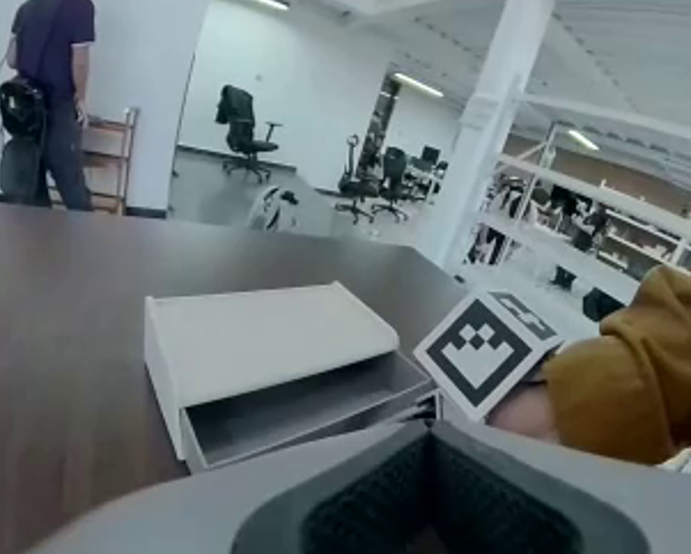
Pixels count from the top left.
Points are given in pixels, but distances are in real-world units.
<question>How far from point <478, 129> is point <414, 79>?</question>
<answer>4.01 metres.</answer>
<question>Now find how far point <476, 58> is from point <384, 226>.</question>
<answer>3.18 metres.</answer>
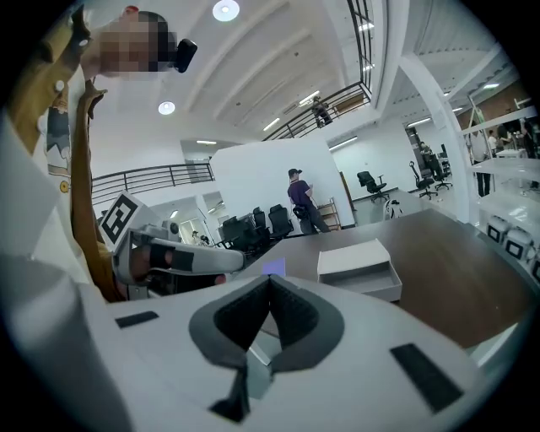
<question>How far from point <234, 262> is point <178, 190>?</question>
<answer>4.84 metres.</answer>
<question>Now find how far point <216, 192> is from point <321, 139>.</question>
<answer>4.25 metres.</answer>
